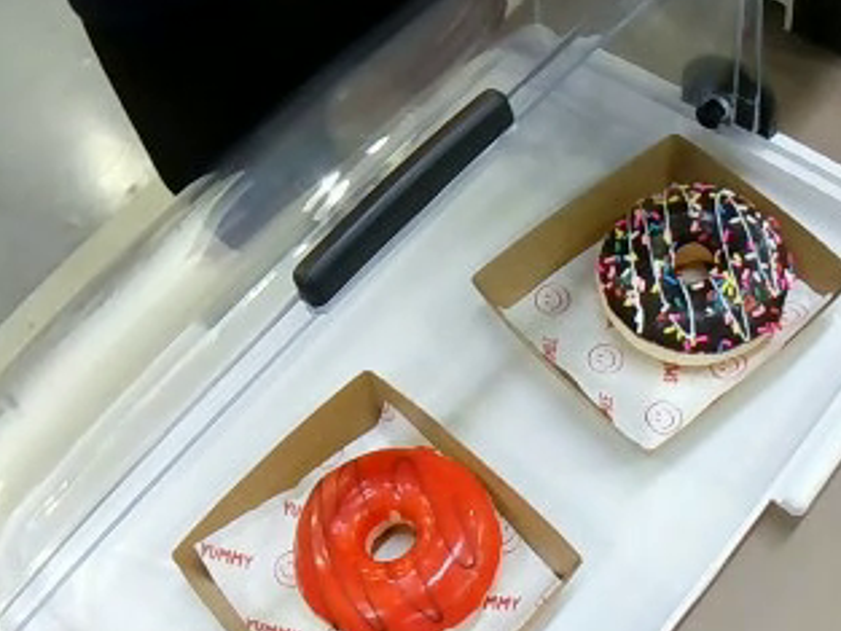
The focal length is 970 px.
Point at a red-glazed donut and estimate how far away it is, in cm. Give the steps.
Pixel: (407, 600)
Edge pixels: (296, 547), (501, 547)
Apparent span = 501 − 296 = 205 px
Physical span ≈ 9.0 cm
Distance from the camera = focal length × physical span ÷ apparent span = 970 × 9.0 ÷ 205 = 42.6 cm
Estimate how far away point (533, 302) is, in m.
0.488
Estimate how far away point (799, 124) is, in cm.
53.9
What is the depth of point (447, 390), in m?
0.471
